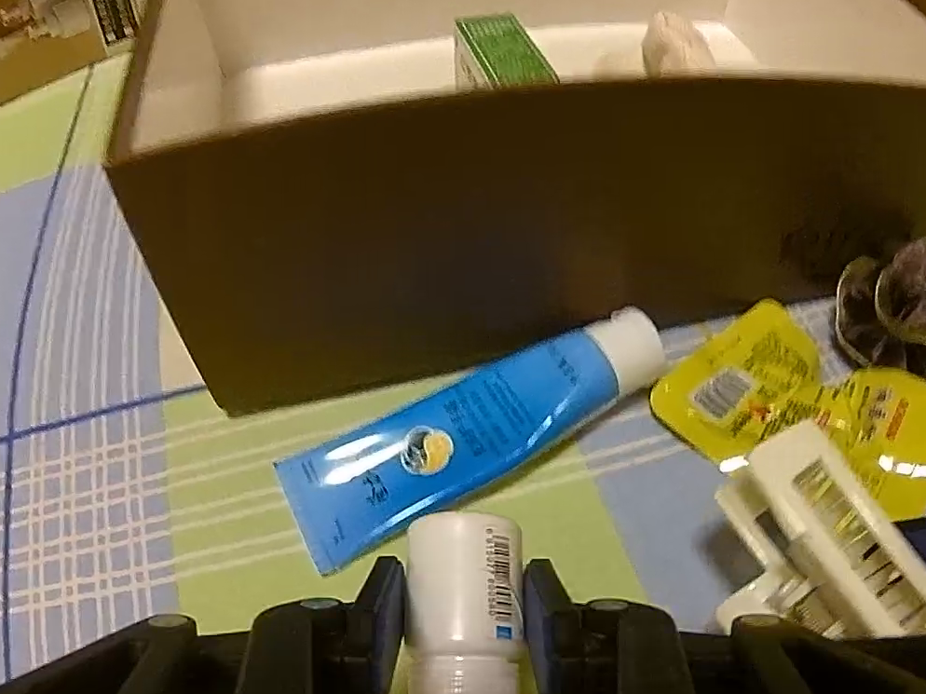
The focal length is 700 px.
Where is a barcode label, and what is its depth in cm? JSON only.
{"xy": [501, 578], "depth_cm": 14.5}
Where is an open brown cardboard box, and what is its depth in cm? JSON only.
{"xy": [485, 233], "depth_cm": 20.4}
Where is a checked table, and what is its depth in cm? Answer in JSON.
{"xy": [48, 455], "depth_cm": 24.1}
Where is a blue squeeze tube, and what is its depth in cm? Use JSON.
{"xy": [457, 432], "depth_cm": 23.9}
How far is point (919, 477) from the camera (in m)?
0.204
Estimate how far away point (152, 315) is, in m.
0.277
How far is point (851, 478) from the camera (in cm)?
16.8
